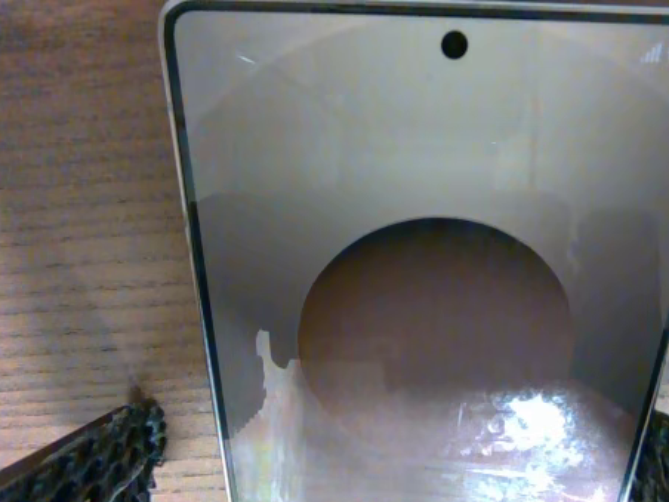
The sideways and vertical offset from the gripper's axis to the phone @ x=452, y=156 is 8 millimeters right and 56 millimeters up.
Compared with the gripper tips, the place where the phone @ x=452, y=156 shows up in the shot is higher.
